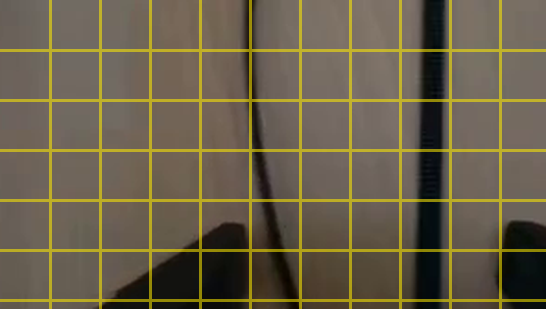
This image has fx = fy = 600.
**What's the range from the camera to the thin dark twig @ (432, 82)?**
10.4 cm

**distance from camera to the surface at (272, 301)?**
10.3 cm

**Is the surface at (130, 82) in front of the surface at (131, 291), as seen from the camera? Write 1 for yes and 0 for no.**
0

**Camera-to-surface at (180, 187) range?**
10.8 cm

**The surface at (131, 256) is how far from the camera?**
10.7 cm

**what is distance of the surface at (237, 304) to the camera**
9.6 cm

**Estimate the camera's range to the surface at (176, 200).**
10.7 cm

